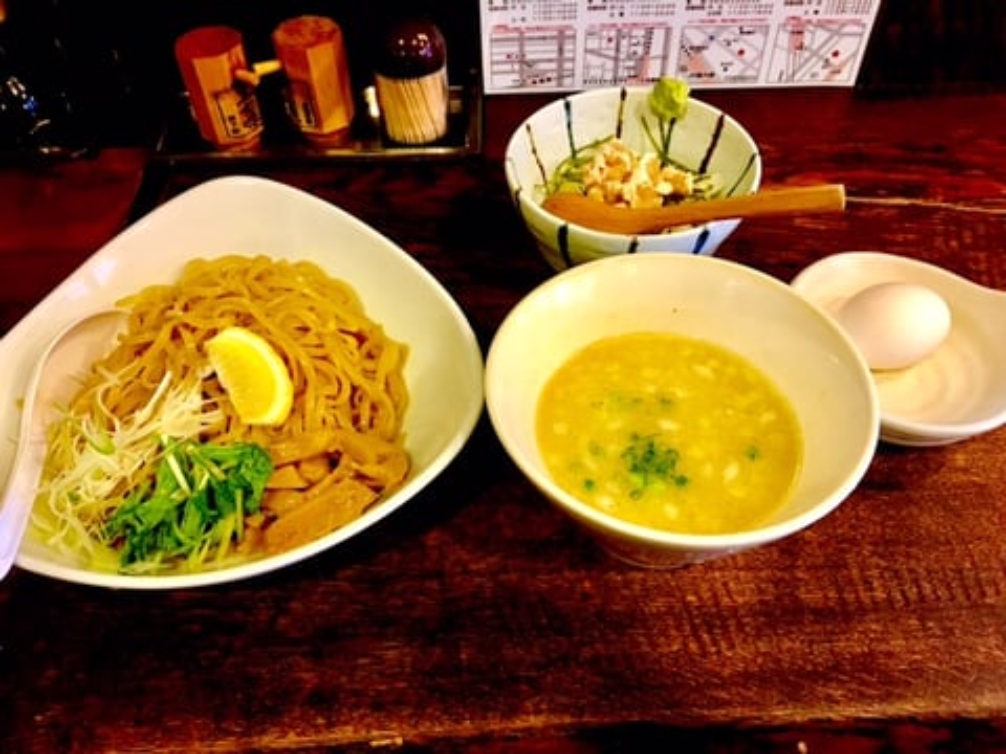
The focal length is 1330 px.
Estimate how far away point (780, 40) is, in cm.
81.7
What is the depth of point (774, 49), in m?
0.823
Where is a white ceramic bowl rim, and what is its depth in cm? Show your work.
Pixel: (680, 537)
Edge pixels: (487, 373), (868, 466)
Apparent size = √((868 - 487)² + (466 - 373)²) = 392 px
Real size ≈ 15.8 cm
Distance from the camera = focal length × real size / apparent size = 1330 × 15.8 / 392 = 53.6 cm
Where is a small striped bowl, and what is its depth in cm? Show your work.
Pixel: (625, 122)
Edge pixels: (506, 174), (759, 160)
Apparent size = √((759 - 506)² + (174 - 160)²) = 253 px
Real size ≈ 13.8 cm
Distance from the camera = focal length × real size / apparent size = 1330 × 13.8 / 253 = 72.5 cm
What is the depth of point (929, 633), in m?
0.580
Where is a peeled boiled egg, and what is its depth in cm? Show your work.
Pixel: (895, 323)
Edge pixels: (841, 323), (950, 323)
Apparent size = 950 - 841 = 109 px
Real size ≈ 5.2 cm
Distance from the camera = focal length × real size / apparent size = 1330 × 5.2 / 109 = 63.4 cm
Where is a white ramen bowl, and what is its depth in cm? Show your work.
Pixel: (713, 321)
Edge pixels: (495, 338), (877, 426)
Apparent size = √((877 - 495)² + (426 - 338)²) = 392 px
Real size ≈ 18.0 cm
Distance from the camera = focal length × real size / apparent size = 1330 × 18.0 / 392 = 61.1 cm
